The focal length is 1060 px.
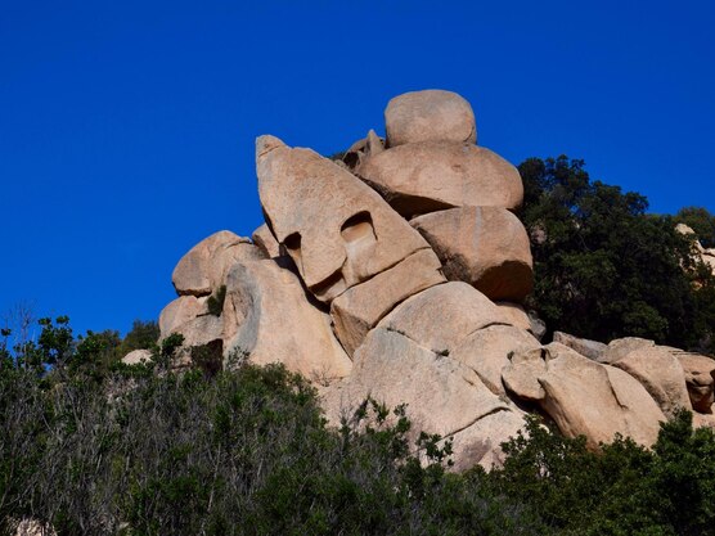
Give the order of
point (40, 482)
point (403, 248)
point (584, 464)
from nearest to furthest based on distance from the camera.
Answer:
point (40, 482) < point (584, 464) < point (403, 248)

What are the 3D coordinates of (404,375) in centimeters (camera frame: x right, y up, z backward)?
(117, -270, -2642)

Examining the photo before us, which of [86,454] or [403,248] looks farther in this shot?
[403,248]

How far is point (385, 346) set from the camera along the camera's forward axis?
90.8 feet

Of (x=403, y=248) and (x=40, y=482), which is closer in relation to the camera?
(x=40, y=482)

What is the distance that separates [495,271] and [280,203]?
6.73 metres

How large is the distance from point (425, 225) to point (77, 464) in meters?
18.1

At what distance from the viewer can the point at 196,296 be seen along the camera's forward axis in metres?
39.7

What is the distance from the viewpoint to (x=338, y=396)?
27228 millimetres

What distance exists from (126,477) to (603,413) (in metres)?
12.0

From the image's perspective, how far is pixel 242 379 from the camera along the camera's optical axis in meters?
26.3

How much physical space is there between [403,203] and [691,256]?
14.8 meters

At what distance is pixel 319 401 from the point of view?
87.7ft

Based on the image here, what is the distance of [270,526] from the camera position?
48.9ft

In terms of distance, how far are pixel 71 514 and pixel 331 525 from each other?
144 inches

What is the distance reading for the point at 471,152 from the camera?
114 feet

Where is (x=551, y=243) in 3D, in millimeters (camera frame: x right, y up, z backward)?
(6790, 858, -37037)

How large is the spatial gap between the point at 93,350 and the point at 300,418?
4519mm

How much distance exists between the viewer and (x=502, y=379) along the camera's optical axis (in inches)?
1008

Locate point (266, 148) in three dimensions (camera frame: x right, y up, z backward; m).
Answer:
(-2.80, 3.69, -32.70)

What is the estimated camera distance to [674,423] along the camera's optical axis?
745 inches

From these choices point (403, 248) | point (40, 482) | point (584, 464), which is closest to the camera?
point (40, 482)

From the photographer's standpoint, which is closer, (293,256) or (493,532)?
(493,532)
